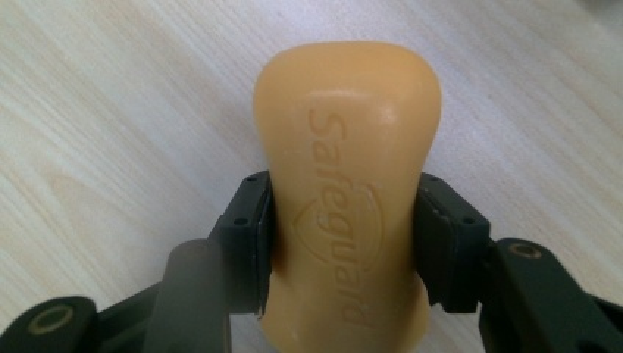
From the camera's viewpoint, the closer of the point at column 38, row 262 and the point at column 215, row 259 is the point at column 215, row 259.
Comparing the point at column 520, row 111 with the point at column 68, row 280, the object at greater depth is the point at column 68, row 280.
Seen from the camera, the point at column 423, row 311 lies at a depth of 8.0 centimeters.
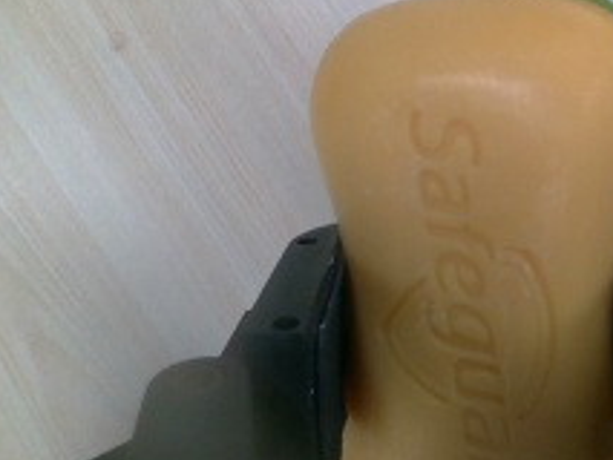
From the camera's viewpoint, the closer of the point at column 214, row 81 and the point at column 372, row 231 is the point at column 372, row 231.
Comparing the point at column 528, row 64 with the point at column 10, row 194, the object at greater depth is the point at column 10, row 194.
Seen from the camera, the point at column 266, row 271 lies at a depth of 20.2 centimeters.
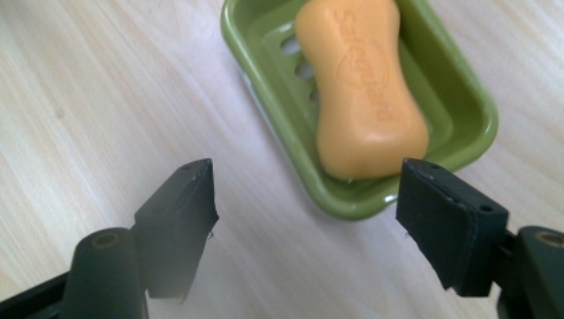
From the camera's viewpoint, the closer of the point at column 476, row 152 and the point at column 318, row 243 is the point at column 476, row 152.
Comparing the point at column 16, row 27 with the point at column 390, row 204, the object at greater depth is the point at column 16, row 27.
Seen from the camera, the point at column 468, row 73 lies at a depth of 13.0 centimeters.
